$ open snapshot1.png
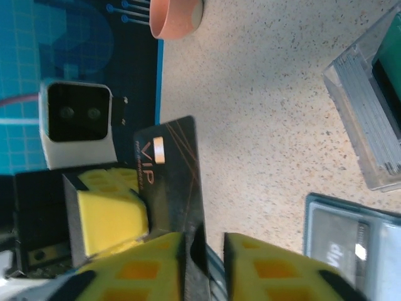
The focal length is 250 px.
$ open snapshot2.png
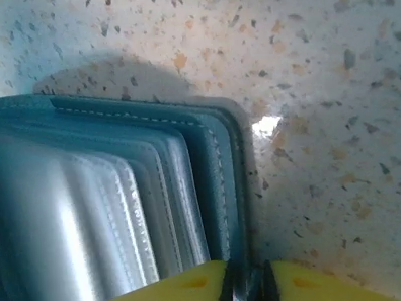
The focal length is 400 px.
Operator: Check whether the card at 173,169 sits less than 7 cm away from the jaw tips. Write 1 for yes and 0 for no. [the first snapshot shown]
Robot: 1
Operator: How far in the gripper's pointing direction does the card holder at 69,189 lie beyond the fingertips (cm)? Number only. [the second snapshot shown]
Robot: 0.9
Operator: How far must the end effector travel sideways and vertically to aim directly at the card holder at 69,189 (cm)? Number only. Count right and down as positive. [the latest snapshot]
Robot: -4.2, -1.9
